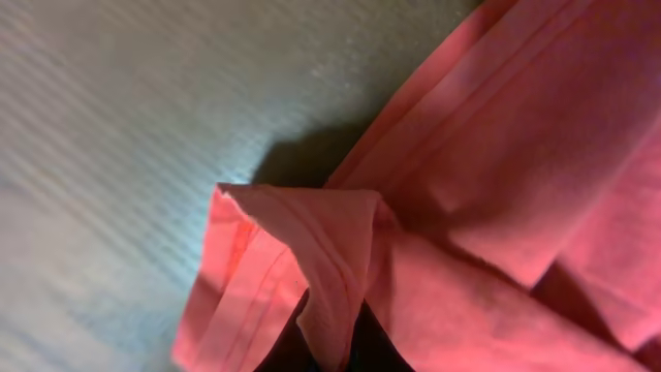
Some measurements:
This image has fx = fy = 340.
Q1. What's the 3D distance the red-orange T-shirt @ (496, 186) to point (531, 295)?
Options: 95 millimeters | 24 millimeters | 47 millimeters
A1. 47 millimeters

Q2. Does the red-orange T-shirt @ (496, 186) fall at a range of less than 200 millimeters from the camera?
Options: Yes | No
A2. Yes

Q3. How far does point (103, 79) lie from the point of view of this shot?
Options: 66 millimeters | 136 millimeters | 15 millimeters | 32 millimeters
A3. 136 millimeters

